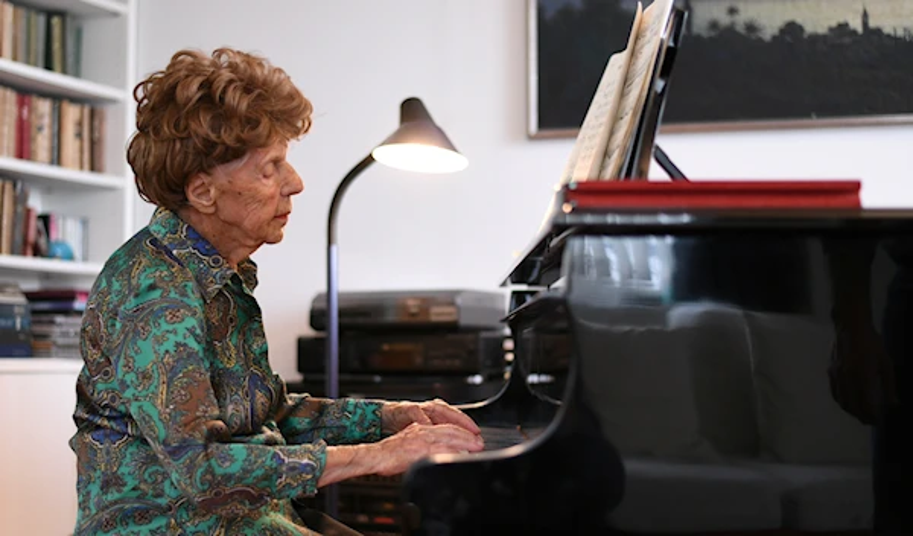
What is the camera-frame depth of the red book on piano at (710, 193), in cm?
113.5
